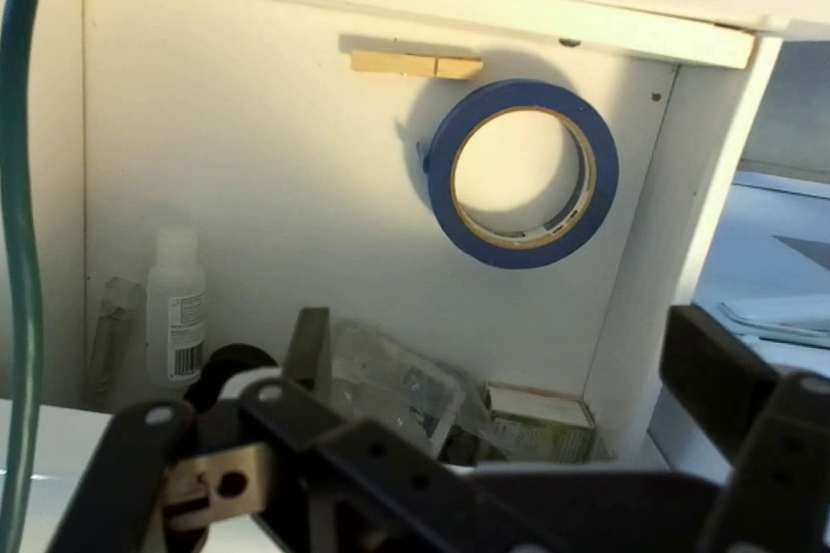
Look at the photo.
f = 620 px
What would you say the width of the blue masking tape located at (533, 248) is?
1. 0.190m
2. 0.105m
3. 0.344m
=> 2
